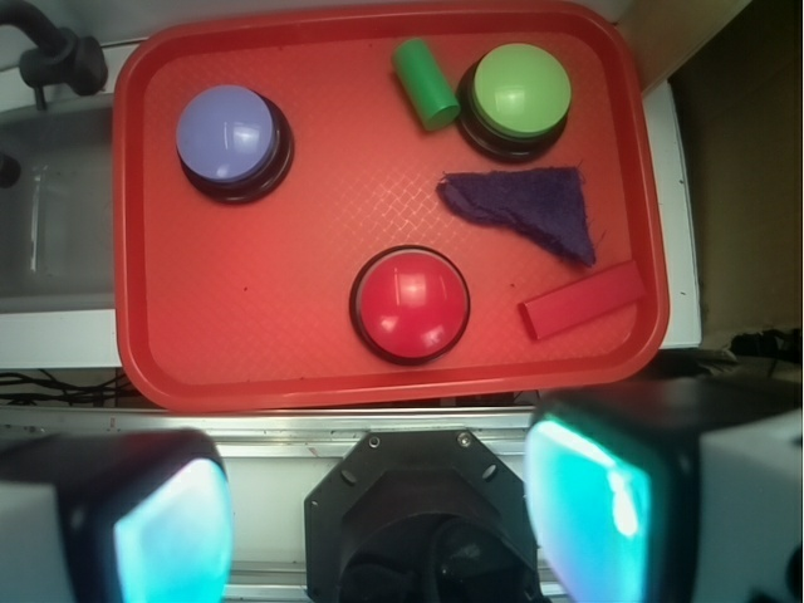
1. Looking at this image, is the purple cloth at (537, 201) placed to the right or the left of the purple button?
right
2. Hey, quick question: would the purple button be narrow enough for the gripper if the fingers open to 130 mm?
Yes
